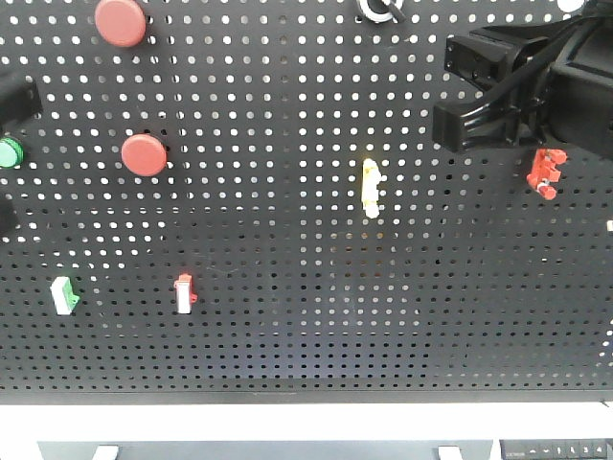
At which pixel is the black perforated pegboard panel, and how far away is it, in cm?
(218, 202), 46.4 cm
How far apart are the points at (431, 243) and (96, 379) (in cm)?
42.6
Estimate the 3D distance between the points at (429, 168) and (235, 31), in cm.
21.6
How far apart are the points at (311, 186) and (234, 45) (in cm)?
14.5
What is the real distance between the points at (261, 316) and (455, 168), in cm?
26.0
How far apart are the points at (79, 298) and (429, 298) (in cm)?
38.1
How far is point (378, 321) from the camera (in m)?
0.53
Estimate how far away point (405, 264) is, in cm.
49.8
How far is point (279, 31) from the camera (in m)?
0.40
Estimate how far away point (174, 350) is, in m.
0.55
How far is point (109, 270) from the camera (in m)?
0.50
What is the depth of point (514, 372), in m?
0.57
